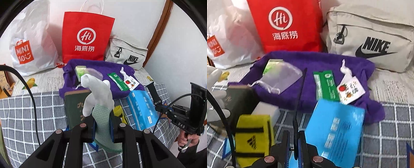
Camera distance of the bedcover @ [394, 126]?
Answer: 0.222 m
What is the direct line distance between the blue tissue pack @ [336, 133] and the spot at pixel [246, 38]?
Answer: 0.460 m
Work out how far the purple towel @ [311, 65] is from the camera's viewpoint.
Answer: 0.410 m
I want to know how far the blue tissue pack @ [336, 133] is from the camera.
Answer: 0.172 m
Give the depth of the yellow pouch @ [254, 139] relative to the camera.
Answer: 0.196 m
